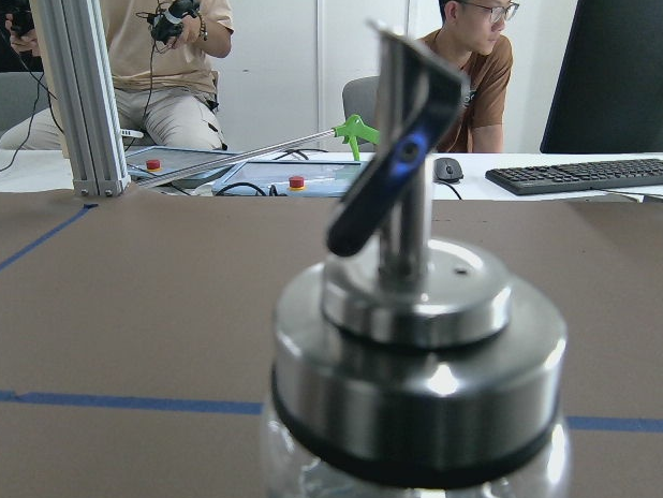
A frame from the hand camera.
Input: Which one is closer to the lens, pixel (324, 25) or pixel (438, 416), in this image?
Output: pixel (438, 416)
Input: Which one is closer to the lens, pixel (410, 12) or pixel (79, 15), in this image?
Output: pixel (79, 15)
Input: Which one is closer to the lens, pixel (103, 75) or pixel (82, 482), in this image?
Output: pixel (82, 482)
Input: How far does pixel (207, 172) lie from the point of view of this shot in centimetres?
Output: 103.8
